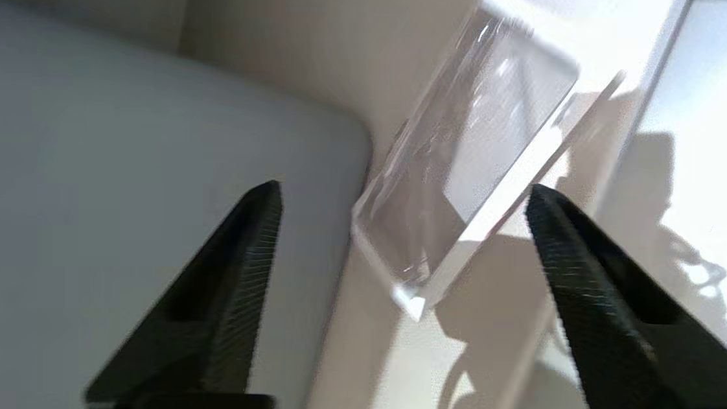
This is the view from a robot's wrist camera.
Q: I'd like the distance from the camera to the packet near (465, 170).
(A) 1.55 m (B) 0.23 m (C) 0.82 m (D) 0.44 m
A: (B) 0.23 m
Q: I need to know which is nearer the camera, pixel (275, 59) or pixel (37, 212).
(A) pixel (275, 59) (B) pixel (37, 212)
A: (B) pixel (37, 212)
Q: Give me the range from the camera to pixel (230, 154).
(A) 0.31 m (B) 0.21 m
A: (B) 0.21 m
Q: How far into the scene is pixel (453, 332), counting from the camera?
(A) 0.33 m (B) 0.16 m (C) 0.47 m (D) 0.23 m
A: (D) 0.23 m
